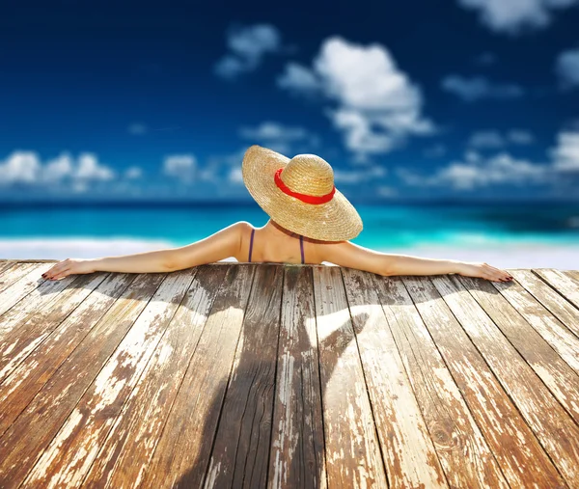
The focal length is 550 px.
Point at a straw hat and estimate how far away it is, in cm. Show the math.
Location: (299, 194)
Edge pixels: (244, 155), (358, 233)
Size in pixels = √((358 − 244)² + (233 − 155)²) = 138 px
True size ≈ 42.4 cm
Distance = focal length × true size / size in pixels = 550 × 42.4 / 138 = 169.0 cm
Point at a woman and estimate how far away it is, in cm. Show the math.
Location: (286, 233)
Edge pixels: (42, 276), (506, 272)
Size in pixels = √((506 − 42)² + (276 − 272)²) = 464 px
True size ≈ 155.0 cm
Distance = focal length × true size / size in pixels = 550 × 155.0 / 464 = 183.7 cm
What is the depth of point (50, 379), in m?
1.313
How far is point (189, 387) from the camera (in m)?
1.291
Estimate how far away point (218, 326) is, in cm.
153.0
